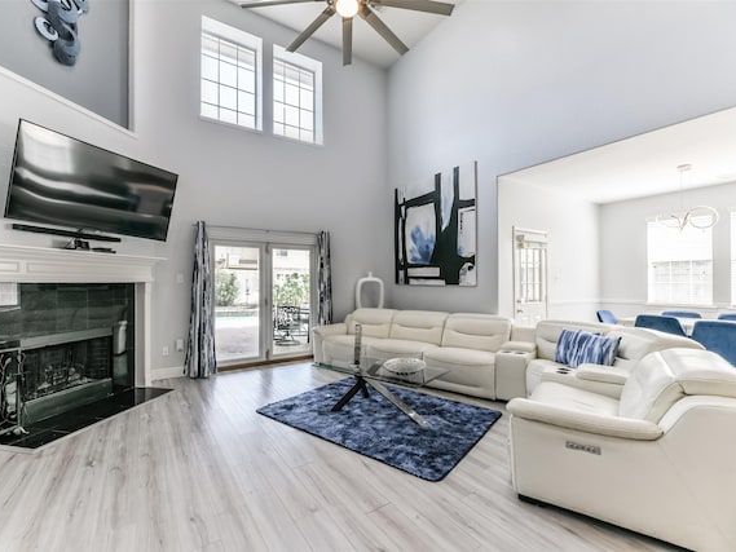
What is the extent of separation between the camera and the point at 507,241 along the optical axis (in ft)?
16.3

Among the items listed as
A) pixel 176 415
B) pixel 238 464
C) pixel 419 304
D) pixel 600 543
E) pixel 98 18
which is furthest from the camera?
pixel 419 304

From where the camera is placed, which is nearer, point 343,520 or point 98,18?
point 343,520

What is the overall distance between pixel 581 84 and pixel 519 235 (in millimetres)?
1987

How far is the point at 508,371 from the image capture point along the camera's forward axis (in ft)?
12.3

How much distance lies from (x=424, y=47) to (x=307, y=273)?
432 centimetres

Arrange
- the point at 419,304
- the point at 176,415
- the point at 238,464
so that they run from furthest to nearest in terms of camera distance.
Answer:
1. the point at 419,304
2. the point at 176,415
3. the point at 238,464

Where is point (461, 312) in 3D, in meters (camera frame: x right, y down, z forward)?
(1.43, 0.56, 5.42)

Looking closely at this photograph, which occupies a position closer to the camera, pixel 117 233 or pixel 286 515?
pixel 286 515

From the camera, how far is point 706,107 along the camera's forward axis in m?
3.06

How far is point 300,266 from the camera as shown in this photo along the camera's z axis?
5.85 meters

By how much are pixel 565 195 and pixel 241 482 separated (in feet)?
20.7

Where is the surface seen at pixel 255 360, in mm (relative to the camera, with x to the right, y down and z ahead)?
(-1757, 1306, 5329)

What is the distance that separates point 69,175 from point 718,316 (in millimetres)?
7960

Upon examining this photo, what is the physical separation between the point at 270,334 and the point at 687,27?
19.1 ft

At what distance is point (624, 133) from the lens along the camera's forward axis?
358cm

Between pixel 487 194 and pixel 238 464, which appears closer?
pixel 238 464

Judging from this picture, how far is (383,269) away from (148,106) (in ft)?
14.4

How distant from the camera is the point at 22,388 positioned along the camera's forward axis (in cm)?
302

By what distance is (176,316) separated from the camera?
470 centimetres

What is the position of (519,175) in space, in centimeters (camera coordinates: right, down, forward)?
(205, -137, 480)

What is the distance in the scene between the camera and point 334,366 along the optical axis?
3.67 meters

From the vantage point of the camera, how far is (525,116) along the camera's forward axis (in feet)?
14.7
